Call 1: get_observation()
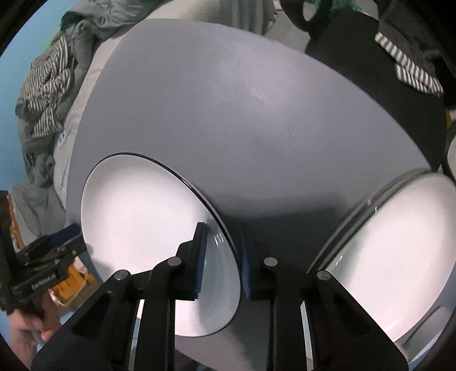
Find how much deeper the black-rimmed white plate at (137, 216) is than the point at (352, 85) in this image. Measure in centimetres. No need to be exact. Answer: 6 cm.
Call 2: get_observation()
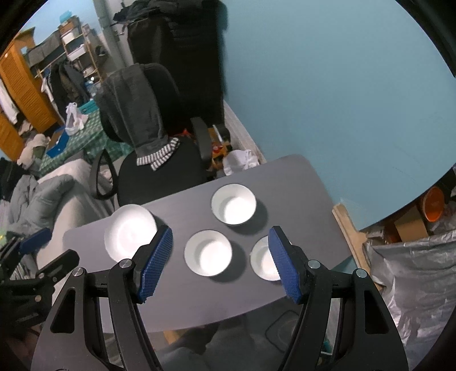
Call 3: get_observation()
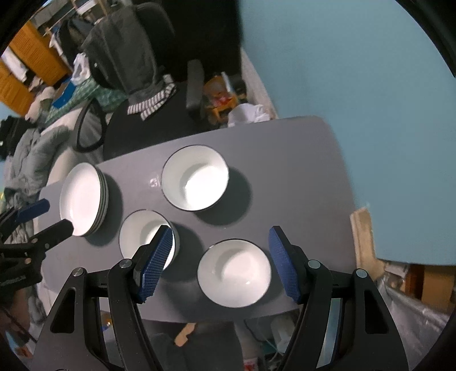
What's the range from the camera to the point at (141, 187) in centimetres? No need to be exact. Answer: 34 cm.
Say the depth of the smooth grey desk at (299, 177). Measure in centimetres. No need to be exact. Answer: 30 cm.
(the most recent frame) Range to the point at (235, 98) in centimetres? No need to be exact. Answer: 82 cm.
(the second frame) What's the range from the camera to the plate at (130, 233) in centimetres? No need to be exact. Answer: 44 cm.
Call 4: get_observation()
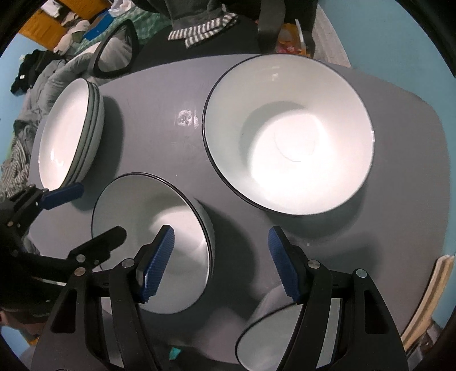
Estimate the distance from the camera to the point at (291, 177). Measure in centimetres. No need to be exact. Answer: 13 cm.
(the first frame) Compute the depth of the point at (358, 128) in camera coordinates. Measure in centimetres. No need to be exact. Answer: 9 cm.
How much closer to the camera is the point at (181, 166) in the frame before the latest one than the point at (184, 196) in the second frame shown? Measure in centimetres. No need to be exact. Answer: 20 cm.
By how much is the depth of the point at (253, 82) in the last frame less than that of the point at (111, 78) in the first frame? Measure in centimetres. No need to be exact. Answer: 4 cm.
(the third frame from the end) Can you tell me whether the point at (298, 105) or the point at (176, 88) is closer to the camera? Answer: The point at (298, 105).
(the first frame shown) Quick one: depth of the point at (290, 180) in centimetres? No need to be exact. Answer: 11 cm.
